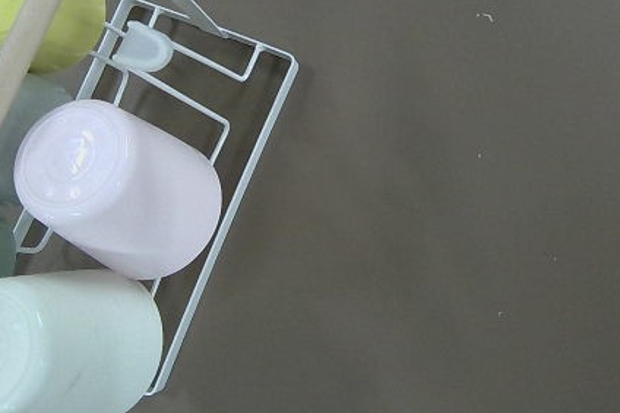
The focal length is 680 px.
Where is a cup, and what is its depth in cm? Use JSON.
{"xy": [104, 177], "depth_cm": 28.5}
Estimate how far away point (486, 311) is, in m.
0.41
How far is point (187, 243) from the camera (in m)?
0.34
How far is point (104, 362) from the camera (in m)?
0.30
